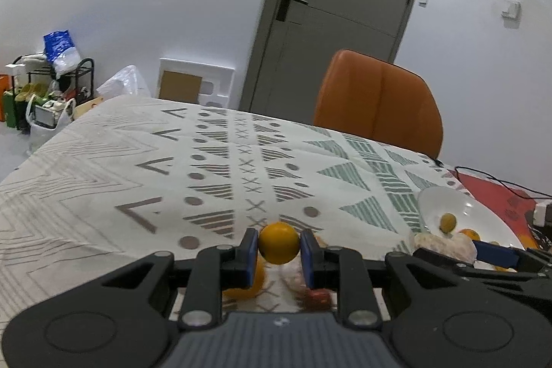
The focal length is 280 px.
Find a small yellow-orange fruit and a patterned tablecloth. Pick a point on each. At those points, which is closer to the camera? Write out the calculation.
Small yellow-orange fruit: at (279, 242), depth: about 13.7 cm
Patterned tablecloth: at (92, 188), depth: about 24.3 cm
Compare the depths: 13.7 < 24.3
Closer to the camera: small yellow-orange fruit
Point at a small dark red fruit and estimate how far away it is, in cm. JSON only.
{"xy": [317, 297], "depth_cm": 21.4}
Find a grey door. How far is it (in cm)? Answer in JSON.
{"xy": [340, 9], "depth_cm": 148.3}
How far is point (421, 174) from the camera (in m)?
0.494
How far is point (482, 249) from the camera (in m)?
0.211
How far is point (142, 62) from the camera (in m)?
1.503
